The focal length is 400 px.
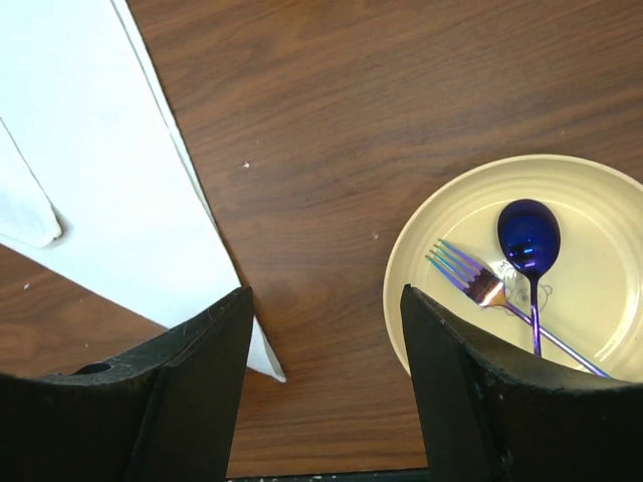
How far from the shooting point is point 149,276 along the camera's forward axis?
0.36 meters

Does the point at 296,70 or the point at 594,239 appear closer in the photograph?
the point at 594,239

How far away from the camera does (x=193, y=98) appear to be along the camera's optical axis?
327 mm

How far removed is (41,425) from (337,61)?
0.30 meters

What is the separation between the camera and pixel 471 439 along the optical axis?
7.7cm

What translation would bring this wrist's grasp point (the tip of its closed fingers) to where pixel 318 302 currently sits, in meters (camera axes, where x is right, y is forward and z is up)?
(-0.007, 0.182, -0.029)

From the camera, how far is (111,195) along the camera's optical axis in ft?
1.18

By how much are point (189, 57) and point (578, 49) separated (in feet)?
0.95

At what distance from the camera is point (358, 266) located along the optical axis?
12.57 inches

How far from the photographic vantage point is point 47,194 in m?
0.38

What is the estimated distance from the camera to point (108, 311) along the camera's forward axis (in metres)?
0.38

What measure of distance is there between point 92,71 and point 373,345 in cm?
34.0

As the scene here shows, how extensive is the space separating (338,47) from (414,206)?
132mm

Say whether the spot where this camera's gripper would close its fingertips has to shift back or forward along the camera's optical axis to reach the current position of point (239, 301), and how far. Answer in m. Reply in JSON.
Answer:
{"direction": "back", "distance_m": 0.022}

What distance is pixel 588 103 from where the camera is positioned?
0.27 m

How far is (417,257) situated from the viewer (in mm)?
294

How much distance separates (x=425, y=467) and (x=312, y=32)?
0.37 m

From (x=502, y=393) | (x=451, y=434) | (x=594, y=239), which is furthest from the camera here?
(x=594, y=239)

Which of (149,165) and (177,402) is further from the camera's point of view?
(149,165)

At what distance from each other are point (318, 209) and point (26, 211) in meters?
0.30

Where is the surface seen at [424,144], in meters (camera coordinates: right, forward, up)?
(0.070, 0.293, 0.077)

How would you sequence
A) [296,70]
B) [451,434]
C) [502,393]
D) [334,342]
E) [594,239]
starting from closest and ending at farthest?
[502,393] < [451,434] < [594,239] < [296,70] < [334,342]

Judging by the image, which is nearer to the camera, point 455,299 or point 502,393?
point 502,393

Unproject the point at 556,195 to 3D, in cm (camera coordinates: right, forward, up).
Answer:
(15.7, 27.1, 3.6)

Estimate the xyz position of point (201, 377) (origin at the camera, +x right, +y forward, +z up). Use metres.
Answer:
(-0.029, 0.090, -0.030)

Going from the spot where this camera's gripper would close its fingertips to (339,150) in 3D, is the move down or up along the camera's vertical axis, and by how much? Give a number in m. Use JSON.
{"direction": "up", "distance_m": 0.093}

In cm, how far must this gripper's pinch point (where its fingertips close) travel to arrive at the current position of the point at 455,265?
16.7
